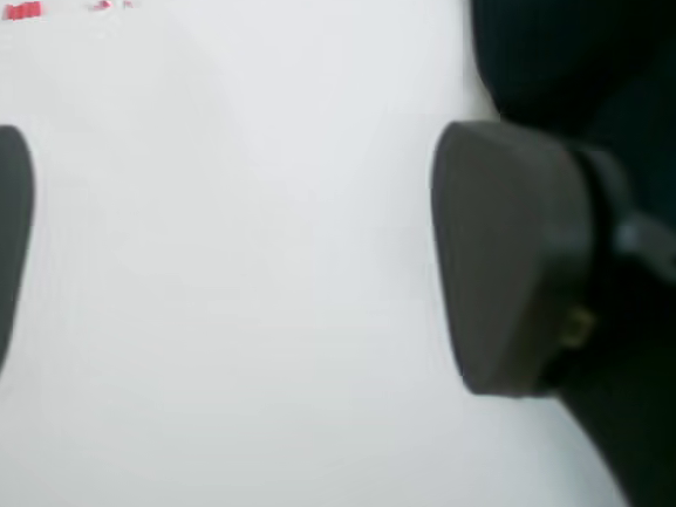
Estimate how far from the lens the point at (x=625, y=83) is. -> Approximately 0.244 m.
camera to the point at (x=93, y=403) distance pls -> Approximately 0.273 m.
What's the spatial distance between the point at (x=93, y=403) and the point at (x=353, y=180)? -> Approximately 0.148 m.
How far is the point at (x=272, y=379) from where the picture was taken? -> Approximately 0.259 m.
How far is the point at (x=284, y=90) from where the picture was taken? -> Approximately 0.268 m.
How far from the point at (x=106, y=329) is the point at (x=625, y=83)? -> Approximately 0.230 m.
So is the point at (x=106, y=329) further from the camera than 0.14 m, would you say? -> Yes.
